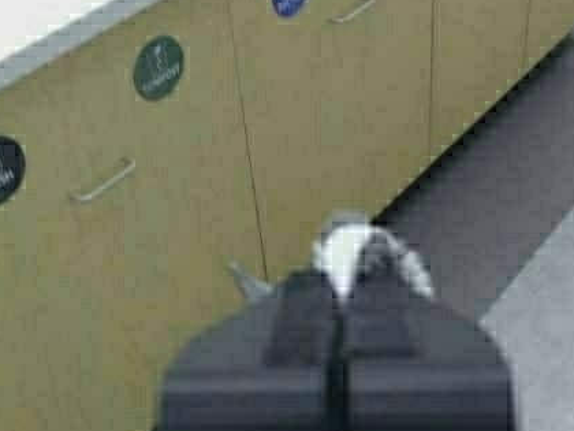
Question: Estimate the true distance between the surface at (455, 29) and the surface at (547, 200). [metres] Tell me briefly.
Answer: Close to 0.46 metres.

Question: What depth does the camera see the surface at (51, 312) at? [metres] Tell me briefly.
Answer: About 1.25 metres from the camera.

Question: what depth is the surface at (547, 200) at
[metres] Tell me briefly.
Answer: Around 1.97 metres.

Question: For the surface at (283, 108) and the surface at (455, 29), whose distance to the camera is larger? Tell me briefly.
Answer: That would be the surface at (455, 29).

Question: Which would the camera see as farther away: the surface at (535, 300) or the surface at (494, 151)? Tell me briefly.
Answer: The more distant is the surface at (494, 151).

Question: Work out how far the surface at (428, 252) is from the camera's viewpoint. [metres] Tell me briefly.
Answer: Estimated at 1.88 metres.

